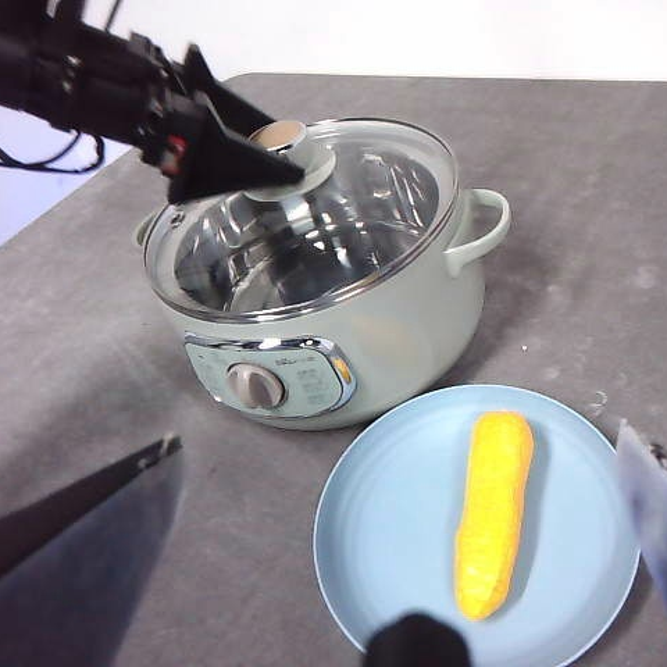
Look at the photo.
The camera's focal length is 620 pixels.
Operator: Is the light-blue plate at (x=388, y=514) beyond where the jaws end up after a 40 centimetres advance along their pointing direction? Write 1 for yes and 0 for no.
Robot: 0
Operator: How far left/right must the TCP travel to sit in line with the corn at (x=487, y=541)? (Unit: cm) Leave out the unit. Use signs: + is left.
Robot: -4.7
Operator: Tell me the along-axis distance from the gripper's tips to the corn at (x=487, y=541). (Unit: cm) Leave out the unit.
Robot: 18.0
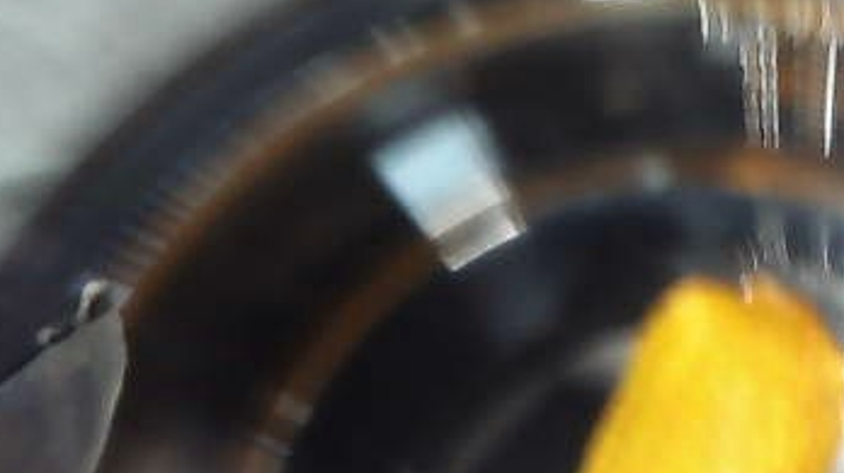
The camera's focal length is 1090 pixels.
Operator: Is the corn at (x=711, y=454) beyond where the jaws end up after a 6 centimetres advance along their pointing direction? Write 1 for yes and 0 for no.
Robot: 0
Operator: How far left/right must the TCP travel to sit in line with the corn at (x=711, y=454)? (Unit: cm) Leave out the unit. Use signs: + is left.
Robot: -3.6
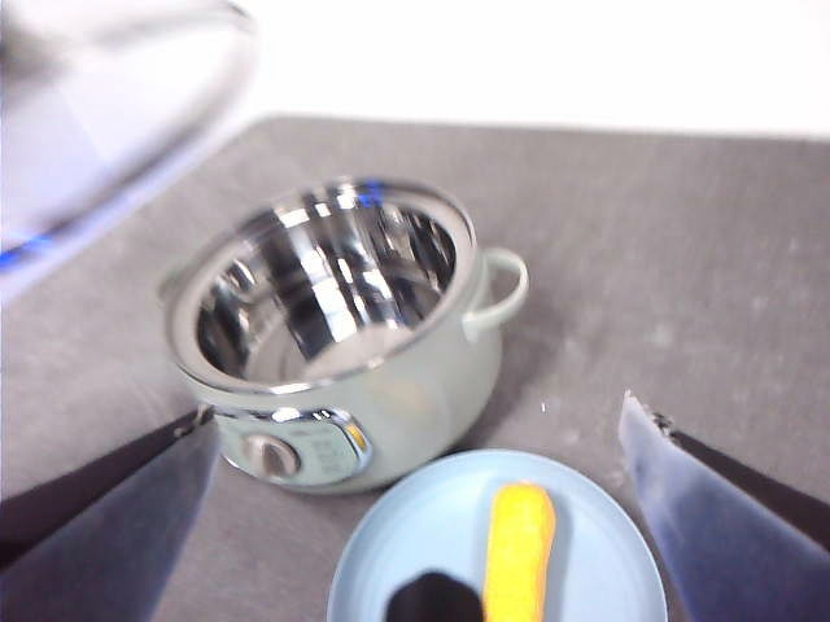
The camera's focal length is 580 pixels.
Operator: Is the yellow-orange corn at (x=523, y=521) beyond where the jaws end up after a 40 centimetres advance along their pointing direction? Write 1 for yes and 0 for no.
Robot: 0
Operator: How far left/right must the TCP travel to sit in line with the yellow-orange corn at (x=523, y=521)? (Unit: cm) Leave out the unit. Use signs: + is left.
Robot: -6.1
